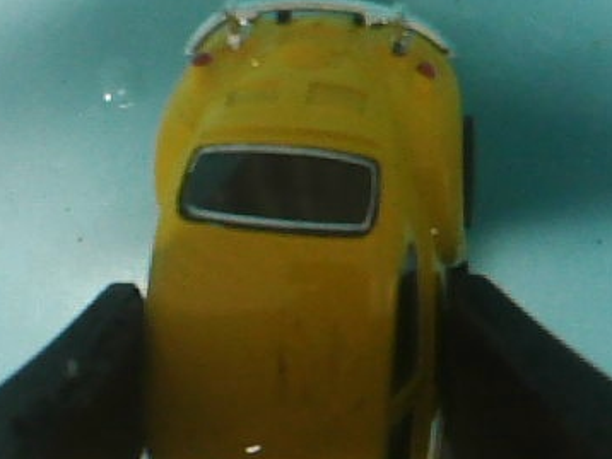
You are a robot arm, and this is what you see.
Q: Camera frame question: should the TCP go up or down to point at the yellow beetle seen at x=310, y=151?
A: Up
